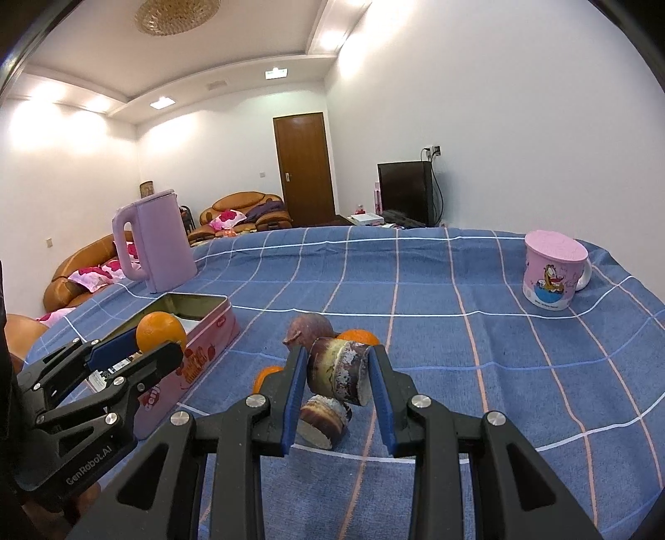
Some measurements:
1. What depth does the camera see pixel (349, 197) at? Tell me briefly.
The camera is 12.2 ft from pixel (349, 197).
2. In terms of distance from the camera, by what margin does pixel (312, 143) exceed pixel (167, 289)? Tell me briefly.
11.5 ft more distance.
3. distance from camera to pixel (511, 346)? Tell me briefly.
Roughly 0.7 ft from the viewpoint.
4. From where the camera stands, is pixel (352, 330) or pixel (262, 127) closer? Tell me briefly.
Looks like pixel (352, 330).
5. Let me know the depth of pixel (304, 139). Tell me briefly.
It's roughly 12.8 ft from the lens.
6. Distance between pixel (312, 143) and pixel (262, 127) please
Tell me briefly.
Best guess: 3.1 ft.
